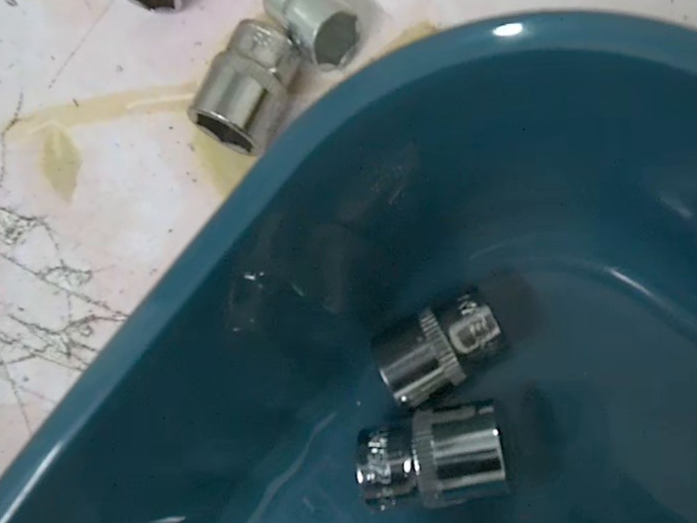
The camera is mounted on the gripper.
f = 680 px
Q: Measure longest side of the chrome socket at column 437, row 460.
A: 3.0 centimetres, roughly.
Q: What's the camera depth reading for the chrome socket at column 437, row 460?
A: 13.1 centimetres or so.
